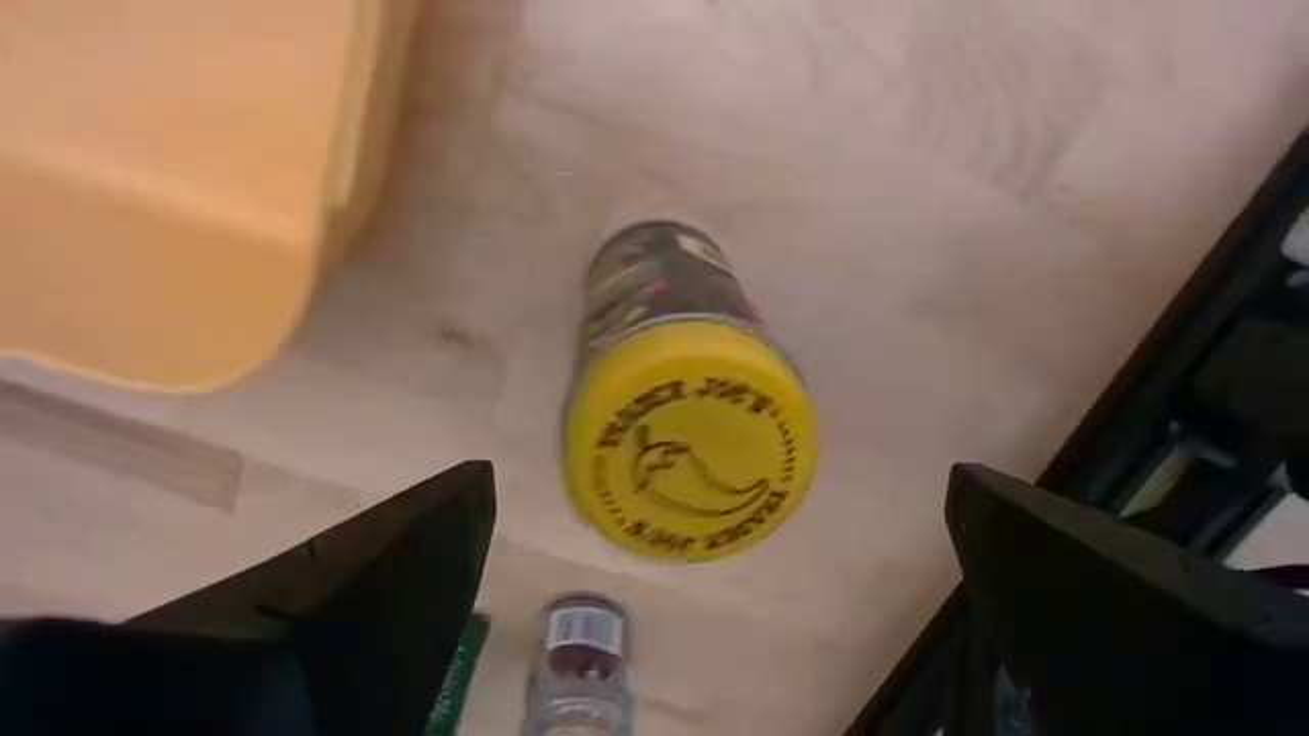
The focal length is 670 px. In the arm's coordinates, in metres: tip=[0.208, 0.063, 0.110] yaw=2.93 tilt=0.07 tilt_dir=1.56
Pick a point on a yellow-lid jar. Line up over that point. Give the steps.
Yellow-lid jar: at (688, 418)
Where the gripper would land: (716, 442)
Gap right in the image ≈ -0.005 m
Gap up in the image ≈ 0.005 m
Image right, in the arm's axes = (cos(yaw), sin(yaw)) = (cos(2.93), sin(2.93)) = (-0.978, 0.210)
Image up, in the arm's axes = (-sin(yaw), cos(yaw)) = (-0.210, -0.978)
Move = gap right × image right + gap up × image up = -0.005 × (-0.978, 0.210) + 0.005 × (-0.210, -0.978) = (0.004, -0.006) m
Target = tip + move = (0.208, 0.063) + (0.004, -0.006) = (0.212, 0.057) m
Distance to move = √(0.004² + (-0.006)²) = 0.007 m
Already lined up (within 0.02 m)? 0.007 < 0.02, so yes
